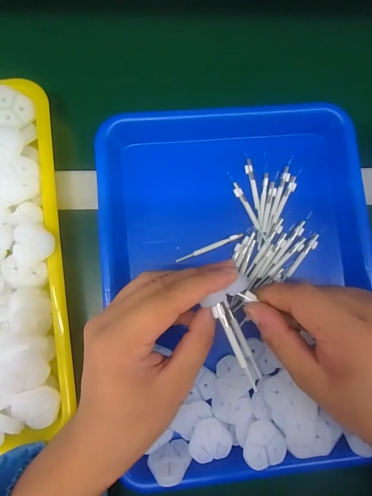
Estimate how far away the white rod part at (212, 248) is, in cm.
28.8
